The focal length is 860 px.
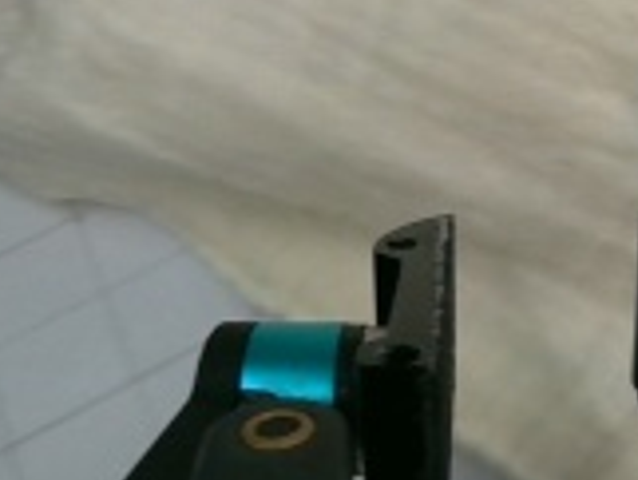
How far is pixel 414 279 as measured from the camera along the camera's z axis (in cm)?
8.6

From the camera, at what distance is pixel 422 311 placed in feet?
0.26

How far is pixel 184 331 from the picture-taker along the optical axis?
160mm

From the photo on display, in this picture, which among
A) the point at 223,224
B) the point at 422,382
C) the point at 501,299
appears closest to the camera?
the point at 422,382

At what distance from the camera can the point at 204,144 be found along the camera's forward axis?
6.60 inches

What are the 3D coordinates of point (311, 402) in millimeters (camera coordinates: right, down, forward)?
(0, 15, 78)

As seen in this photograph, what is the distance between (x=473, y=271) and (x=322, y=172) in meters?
0.03

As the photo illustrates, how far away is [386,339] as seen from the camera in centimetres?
7.5

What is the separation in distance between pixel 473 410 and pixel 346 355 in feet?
0.21

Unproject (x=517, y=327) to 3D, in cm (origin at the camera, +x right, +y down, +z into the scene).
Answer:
(3.4, 1.5, 14.3)

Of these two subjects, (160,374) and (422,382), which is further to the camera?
(160,374)

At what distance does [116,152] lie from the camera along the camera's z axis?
17.7 centimetres

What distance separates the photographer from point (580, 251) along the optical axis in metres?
0.15

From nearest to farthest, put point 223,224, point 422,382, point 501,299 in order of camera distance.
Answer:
1. point 422,382
2. point 501,299
3. point 223,224

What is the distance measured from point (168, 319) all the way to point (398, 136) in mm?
53

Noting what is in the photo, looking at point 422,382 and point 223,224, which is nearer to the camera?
point 422,382

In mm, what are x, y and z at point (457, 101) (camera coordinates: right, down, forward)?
(25, -25, 153)

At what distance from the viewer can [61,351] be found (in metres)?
0.16

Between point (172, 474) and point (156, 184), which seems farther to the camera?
point (156, 184)

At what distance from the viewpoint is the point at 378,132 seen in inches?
6.16

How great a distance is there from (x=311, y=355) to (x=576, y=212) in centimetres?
8.2
